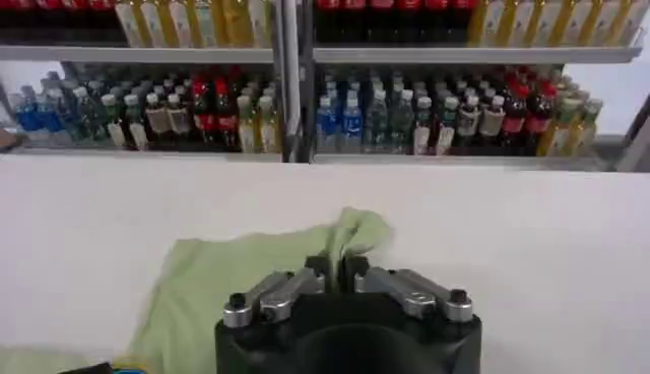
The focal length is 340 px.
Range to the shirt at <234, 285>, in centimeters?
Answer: 21.3 cm, roughly.
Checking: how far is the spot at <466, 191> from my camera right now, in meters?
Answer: 0.287 m.
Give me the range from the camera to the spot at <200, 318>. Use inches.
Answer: It's 7.6 in away.
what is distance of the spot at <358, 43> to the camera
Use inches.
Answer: I'd estimate 36.9 in.
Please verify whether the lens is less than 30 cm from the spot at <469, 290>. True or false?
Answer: true
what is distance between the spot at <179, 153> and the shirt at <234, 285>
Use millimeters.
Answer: Roughly 1006 mm.
